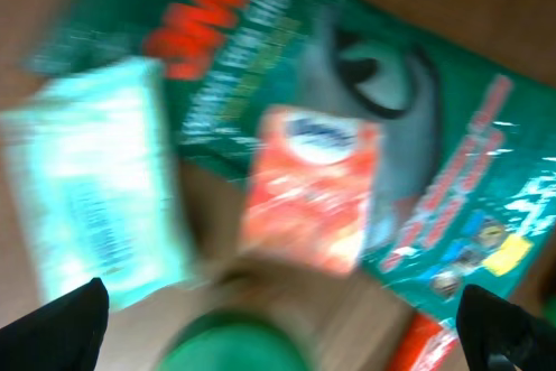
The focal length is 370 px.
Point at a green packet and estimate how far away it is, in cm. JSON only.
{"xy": [87, 157], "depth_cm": 18.4}
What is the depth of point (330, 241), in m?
0.187
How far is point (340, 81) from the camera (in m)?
0.193
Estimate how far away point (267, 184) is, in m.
0.191
